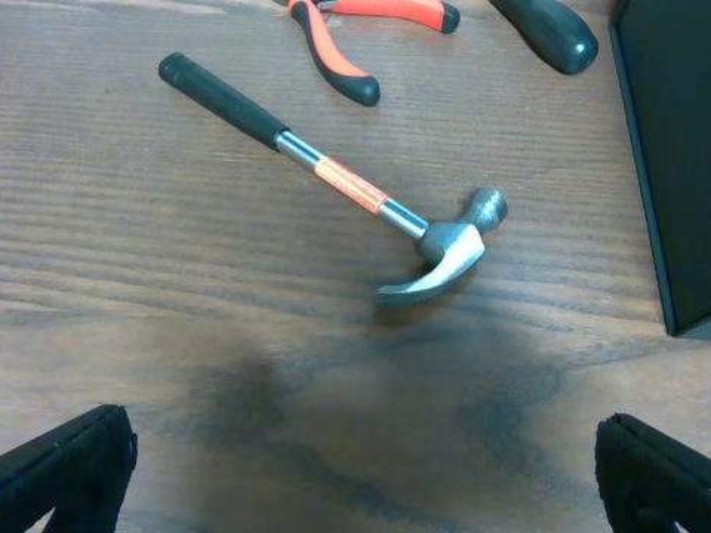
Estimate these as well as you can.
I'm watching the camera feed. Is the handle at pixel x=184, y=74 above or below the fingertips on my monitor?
Above.
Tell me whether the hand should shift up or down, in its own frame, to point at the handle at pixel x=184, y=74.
Up.
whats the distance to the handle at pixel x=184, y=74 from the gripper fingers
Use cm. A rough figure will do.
21 cm.
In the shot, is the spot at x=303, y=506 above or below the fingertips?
Below.
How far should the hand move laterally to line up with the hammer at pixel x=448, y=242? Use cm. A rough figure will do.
3 cm right.
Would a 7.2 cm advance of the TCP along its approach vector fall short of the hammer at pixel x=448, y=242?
Yep.
